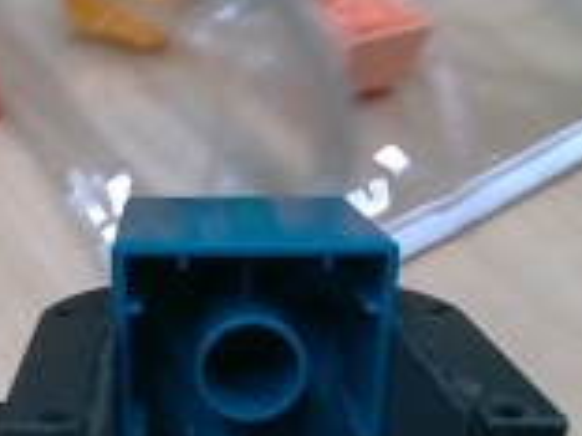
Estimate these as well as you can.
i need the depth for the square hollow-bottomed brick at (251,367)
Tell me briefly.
About 4.0 in.
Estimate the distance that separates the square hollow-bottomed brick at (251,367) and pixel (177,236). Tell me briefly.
Close to 0.8 in.
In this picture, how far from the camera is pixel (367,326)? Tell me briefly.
Roughly 3.8 in from the viewpoint.
